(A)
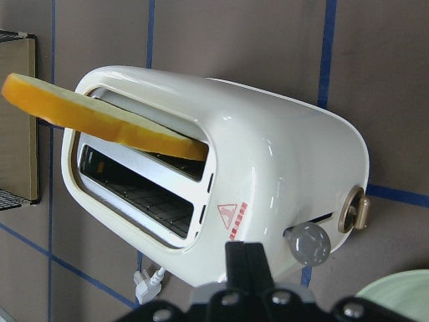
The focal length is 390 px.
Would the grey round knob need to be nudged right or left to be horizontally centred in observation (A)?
Left.
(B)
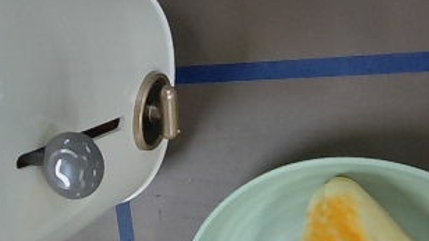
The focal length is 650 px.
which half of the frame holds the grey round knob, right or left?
Left.
